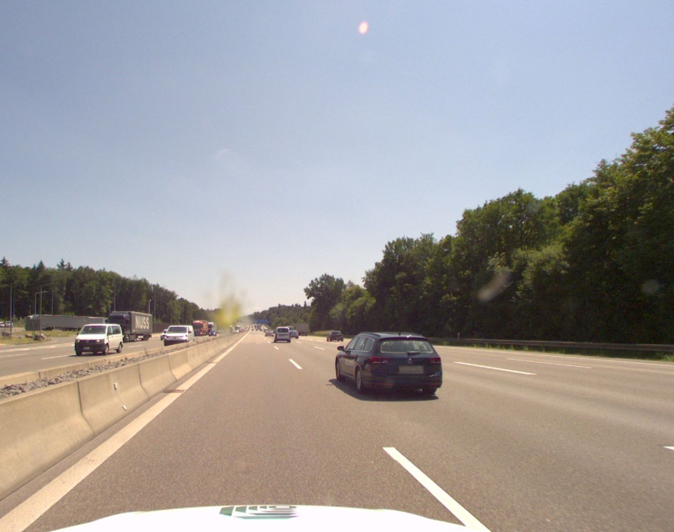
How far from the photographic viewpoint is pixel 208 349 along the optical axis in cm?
2366

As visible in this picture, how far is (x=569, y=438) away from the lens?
6990 mm

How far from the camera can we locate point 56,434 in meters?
5.02

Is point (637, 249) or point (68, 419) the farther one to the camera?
point (637, 249)

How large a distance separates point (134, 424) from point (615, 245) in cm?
3668

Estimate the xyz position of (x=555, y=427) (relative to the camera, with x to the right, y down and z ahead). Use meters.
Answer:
(3.22, 2.47, 7.65)

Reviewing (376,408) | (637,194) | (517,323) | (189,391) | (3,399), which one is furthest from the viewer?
(517,323)

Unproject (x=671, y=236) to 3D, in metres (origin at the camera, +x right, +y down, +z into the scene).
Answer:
(17.89, -1.32, 30.40)

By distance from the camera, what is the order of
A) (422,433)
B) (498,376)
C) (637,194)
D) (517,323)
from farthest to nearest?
(517,323) > (637,194) > (498,376) > (422,433)

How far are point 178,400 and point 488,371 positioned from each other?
481 inches

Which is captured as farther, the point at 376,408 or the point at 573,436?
the point at 376,408

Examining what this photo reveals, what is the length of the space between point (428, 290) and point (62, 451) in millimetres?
67276

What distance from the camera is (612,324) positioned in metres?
36.3

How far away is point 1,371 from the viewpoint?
16.0m

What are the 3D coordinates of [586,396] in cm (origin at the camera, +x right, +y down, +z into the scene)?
(535, 294, 1139)

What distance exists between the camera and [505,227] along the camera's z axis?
2071 inches

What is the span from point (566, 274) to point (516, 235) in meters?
21.8

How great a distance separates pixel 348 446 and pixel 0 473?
3.99 m

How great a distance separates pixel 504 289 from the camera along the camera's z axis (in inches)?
1935

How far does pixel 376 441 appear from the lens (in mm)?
6321

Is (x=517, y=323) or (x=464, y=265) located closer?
(x=517, y=323)

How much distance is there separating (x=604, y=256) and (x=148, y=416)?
38324 mm

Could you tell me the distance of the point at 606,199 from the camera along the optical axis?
34.8 m
